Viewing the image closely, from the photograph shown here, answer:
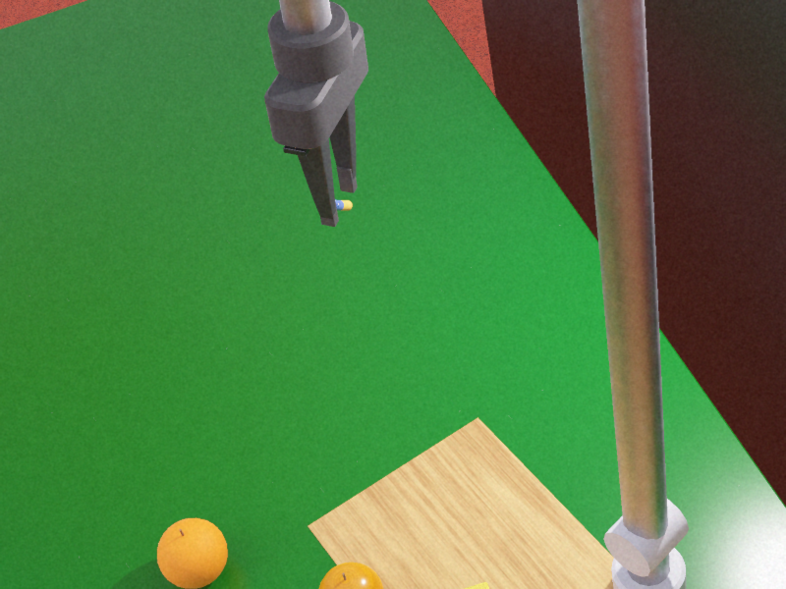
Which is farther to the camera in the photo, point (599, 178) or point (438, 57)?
point (438, 57)

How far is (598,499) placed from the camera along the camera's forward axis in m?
1.381

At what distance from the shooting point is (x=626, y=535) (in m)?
1.203

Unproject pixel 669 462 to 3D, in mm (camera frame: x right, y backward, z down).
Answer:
(298, -1397, 182)

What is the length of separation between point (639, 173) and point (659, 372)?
0.736 feet

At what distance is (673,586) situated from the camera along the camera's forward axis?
4.113 ft

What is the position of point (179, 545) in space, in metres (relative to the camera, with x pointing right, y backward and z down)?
(-0.223, -1.352, 0.262)

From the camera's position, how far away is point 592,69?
0.833 metres

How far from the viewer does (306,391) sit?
5.121 ft

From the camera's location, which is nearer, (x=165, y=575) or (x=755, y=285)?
(x=165, y=575)

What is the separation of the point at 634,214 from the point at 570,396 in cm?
59.7

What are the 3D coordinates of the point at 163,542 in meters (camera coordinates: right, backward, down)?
(-0.241, -1.364, 0.261)

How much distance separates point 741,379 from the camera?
192.5cm

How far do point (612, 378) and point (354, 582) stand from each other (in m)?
0.385

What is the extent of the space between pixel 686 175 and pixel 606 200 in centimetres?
97.5

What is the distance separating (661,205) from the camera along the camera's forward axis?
198.8 centimetres

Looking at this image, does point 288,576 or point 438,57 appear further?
point 438,57

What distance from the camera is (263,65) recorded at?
2057 mm

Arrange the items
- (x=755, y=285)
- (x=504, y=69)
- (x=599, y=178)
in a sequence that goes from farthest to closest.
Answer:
(x=504, y=69) > (x=755, y=285) > (x=599, y=178)

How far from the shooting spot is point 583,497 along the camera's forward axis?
1386mm

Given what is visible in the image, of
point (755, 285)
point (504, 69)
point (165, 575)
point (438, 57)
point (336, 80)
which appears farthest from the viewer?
point (504, 69)

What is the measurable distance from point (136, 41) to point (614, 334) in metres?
1.384

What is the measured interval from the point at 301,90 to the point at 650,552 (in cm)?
52.9
